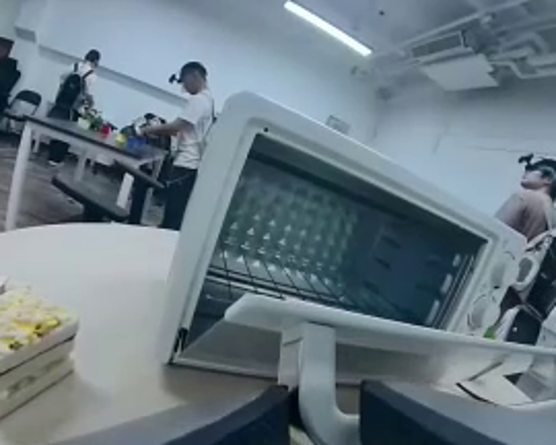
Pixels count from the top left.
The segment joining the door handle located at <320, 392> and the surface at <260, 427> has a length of 2.8 cm.
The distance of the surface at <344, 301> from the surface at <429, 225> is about 23.5 cm.
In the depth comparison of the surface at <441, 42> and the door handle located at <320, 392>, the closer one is the door handle located at <320, 392>.
